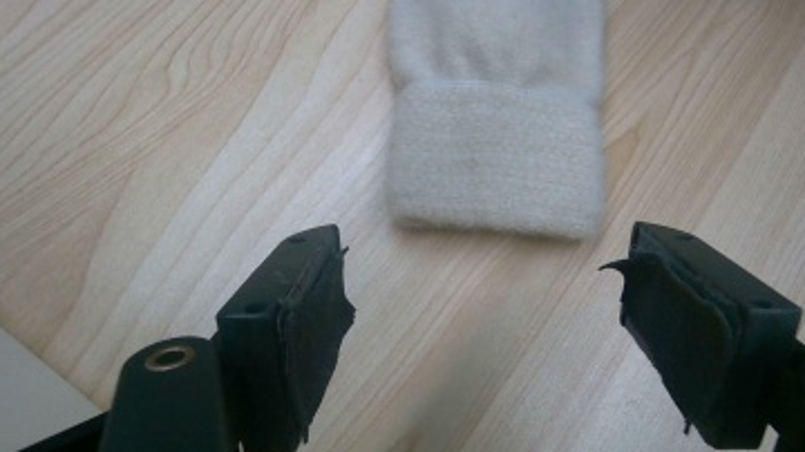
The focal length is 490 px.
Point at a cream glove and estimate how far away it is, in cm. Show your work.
Position in the image: (495, 153)
Opposite edges: (394, 119), (598, 119)
Apparent size = 598 - 394 = 204 px
Actual size ≈ 7.9 cm
Distance = focal length · actual size / apparent size = 490 · 7.9 / 204 = 19.0 cm
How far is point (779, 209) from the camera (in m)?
0.185
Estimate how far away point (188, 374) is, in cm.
6.7
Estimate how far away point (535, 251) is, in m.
0.172
